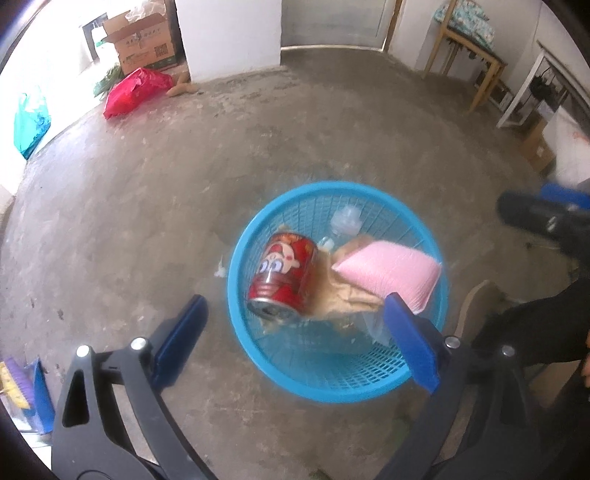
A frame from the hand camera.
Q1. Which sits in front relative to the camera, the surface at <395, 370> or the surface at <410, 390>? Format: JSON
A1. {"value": "surface at <395, 370>"}

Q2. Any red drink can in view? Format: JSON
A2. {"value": true}

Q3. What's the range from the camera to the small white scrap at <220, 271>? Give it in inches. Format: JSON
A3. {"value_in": 17.0}

